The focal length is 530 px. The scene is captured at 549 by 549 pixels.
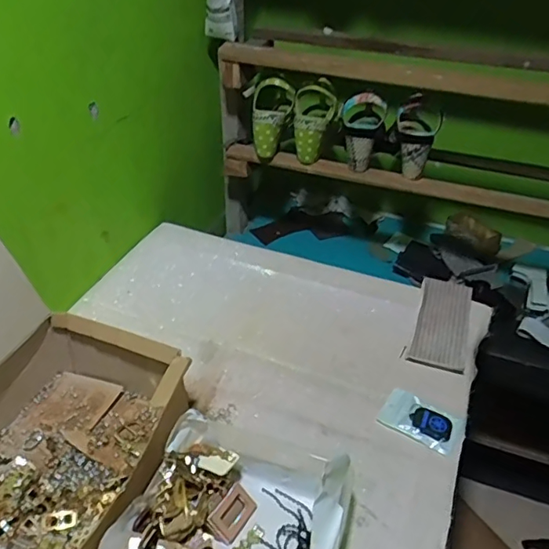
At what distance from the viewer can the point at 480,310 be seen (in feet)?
2.753

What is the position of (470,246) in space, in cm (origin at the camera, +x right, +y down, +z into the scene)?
(41.9, -6.0, 113.3)

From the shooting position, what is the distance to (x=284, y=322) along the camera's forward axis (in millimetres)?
806

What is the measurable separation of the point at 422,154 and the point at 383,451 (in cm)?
51.3

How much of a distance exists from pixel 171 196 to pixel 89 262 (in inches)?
9.88

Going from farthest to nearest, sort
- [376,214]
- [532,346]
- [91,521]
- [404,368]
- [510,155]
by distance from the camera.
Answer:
[376,214] > [510,155] > [532,346] > [404,368] > [91,521]

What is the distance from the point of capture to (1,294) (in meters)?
0.618

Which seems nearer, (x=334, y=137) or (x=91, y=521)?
(x=91, y=521)

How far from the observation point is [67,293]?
2.613ft

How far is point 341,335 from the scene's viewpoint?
0.794 meters

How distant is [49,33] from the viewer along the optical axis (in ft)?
2.166

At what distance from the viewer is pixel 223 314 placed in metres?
0.815

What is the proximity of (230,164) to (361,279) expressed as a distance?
38.0 centimetres

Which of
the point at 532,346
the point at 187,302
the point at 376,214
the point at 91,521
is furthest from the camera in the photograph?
the point at 376,214

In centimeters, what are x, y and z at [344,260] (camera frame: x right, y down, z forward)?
(16.0, -3.1, 120.3)

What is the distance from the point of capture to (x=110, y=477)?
59.4 centimetres

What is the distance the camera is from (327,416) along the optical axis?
2.260 ft

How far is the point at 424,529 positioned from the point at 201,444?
0.845 ft

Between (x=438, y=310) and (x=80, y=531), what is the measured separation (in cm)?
57.8

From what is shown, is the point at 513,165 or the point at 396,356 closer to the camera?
the point at 396,356

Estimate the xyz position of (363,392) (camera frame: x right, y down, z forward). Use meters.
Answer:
(0.122, 0.161, 0.723)

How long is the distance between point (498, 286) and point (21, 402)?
2.827 feet

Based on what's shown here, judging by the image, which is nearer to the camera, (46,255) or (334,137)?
(46,255)
